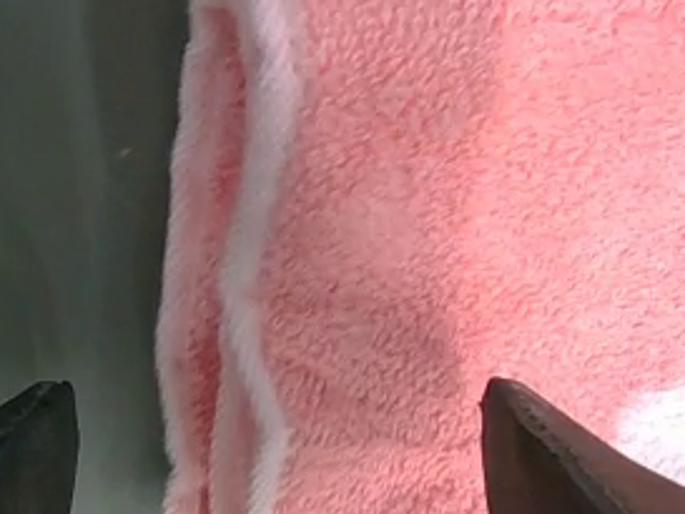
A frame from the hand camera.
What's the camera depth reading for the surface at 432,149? 13.3 centimetres
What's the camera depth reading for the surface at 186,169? 13.6 centimetres
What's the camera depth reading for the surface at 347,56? 12.4 centimetres
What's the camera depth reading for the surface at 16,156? 13.7 centimetres
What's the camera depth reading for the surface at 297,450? 13.7 centimetres
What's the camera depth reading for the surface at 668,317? 16.3 centimetres
